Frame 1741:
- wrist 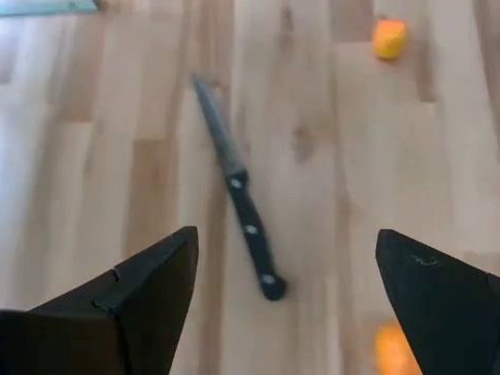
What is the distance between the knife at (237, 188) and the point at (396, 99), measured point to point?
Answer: 6.2 inches or so.
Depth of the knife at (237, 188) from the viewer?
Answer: Depth: 10.7 inches.
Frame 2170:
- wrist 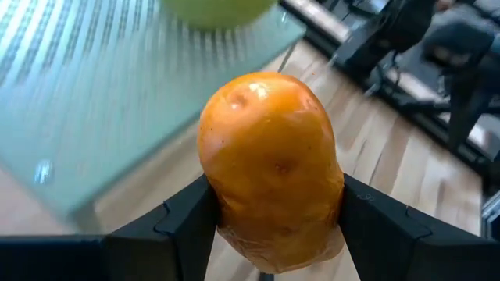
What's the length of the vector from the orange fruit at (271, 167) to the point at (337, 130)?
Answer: Close to 17.0 inches.
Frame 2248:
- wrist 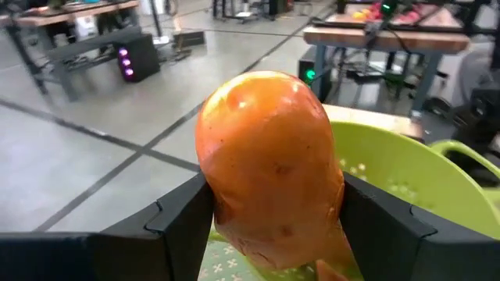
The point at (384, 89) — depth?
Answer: 98.5 inches or so.
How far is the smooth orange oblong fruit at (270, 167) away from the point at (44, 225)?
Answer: ~80.5 inches
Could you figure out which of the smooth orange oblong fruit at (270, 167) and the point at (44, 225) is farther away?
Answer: The point at (44, 225) is more distant.
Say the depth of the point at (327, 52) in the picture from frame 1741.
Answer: Around 12.1 inches.
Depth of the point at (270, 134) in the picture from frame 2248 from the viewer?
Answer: Somewhere near 3.1 inches.
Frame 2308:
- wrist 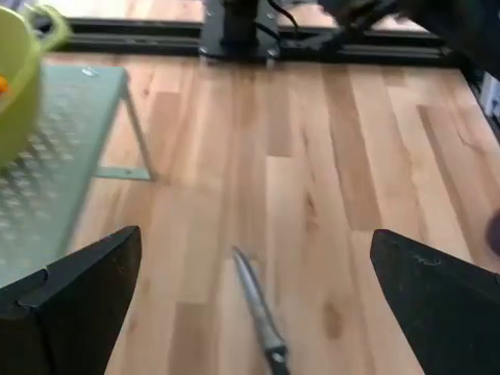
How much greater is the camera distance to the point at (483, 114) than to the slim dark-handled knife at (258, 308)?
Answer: My estimate is 7.5 inches.
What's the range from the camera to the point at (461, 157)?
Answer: 18.2 inches, roughly.
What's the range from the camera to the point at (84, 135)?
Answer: Close to 9.8 inches.
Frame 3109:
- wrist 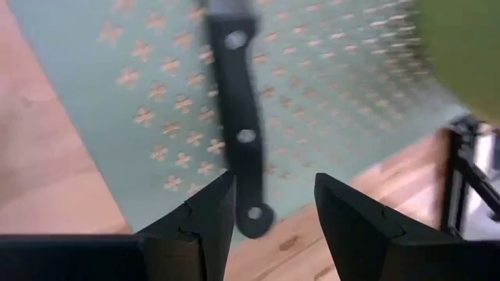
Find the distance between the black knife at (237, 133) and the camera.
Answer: The black knife at (237, 133) sits about 4.5 inches away.
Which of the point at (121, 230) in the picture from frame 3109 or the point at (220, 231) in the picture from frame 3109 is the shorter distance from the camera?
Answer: the point at (220, 231) in the picture from frame 3109
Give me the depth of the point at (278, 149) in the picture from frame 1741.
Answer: It's about 11.3 inches away.
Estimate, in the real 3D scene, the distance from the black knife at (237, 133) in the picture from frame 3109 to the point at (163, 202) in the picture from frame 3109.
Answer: I'd say 1.9 inches.
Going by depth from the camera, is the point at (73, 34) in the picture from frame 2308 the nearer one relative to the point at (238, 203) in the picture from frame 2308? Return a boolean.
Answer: false
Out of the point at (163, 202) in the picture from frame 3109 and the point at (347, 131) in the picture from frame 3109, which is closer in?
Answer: The point at (163, 202) in the picture from frame 3109, it seems.
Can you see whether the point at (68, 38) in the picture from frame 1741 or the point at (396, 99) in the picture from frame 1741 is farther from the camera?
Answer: The point at (68, 38) in the picture from frame 1741 lies farther out.
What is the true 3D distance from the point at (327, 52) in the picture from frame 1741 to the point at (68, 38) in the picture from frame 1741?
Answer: Straight line: 10.3 inches.
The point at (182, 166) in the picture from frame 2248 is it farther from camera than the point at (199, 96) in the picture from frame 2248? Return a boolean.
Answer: false
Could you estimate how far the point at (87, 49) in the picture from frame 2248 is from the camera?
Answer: It's about 125.4 inches away.
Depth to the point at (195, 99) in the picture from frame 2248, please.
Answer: About 114.2 inches.
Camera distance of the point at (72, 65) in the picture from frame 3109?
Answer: About 3.5 inches.
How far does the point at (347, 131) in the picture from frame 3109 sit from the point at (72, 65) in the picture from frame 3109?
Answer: About 5.6 inches.
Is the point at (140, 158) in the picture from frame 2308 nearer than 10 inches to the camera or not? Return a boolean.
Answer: false
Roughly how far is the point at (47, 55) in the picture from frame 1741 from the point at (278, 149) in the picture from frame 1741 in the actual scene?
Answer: Looks like 10.1 inches.
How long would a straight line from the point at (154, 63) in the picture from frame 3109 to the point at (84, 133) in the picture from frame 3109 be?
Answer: About 1.5 inches.
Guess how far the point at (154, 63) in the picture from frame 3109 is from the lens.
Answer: Somewhere near 3.9 inches.
